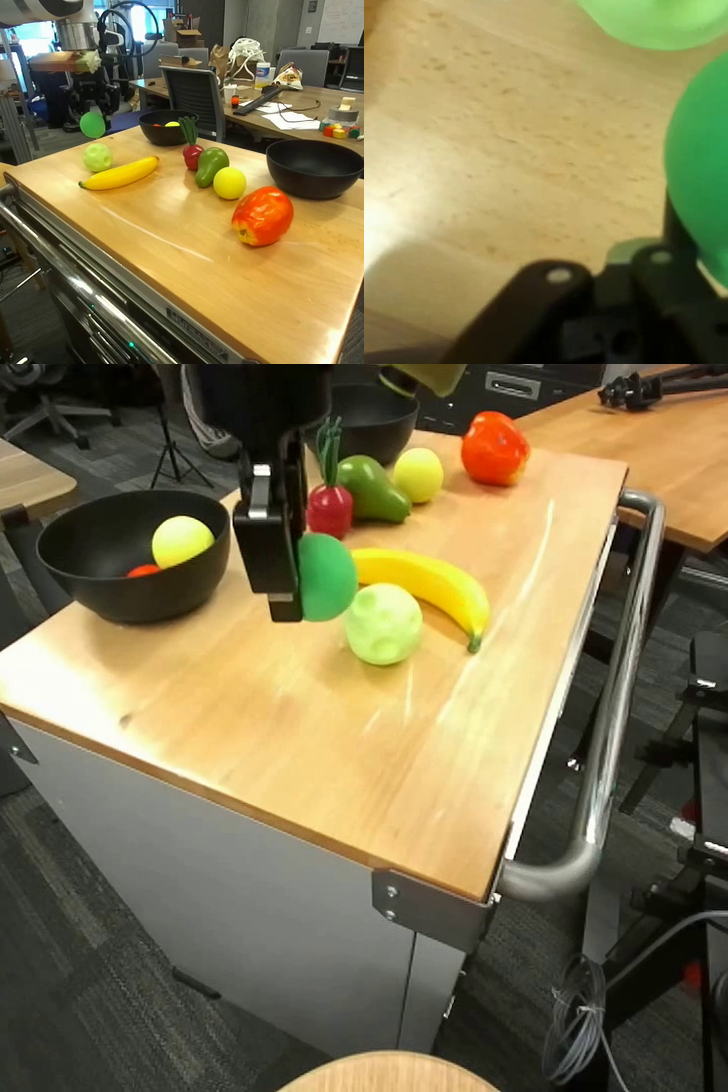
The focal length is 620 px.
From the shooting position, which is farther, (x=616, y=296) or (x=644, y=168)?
(x=644, y=168)

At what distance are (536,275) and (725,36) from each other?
12.5 cm

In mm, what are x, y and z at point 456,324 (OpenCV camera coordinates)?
(-36, 60, 275)

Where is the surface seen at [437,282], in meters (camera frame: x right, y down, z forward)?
(-0.043, 0.041, 0.269)

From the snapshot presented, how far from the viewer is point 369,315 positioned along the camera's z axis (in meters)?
0.281

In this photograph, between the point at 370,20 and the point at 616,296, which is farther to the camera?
the point at 370,20

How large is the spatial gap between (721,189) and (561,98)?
0.109 m

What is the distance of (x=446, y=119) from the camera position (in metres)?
0.240

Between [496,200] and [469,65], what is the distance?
0.170 ft

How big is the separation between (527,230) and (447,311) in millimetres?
53

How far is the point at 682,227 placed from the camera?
139 mm

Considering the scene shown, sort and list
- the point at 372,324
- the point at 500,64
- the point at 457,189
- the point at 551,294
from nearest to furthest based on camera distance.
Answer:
the point at 551,294 → the point at 500,64 → the point at 457,189 → the point at 372,324

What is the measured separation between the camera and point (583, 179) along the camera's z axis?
23.8 cm

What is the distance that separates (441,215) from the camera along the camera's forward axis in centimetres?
25.6

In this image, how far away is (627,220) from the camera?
24.1cm

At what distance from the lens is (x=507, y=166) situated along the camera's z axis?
0.242 metres

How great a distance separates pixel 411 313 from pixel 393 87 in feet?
0.316

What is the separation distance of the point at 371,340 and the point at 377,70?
0.118 m

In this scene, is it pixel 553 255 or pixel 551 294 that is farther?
pixel 553 255

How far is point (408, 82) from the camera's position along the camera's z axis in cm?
23.8

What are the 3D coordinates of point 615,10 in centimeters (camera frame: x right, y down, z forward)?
(1.8, -4.4, 16.1)

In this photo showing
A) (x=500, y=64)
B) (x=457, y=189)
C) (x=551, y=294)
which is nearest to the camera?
(x=551, y=294)

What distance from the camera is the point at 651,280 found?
0.380 ft
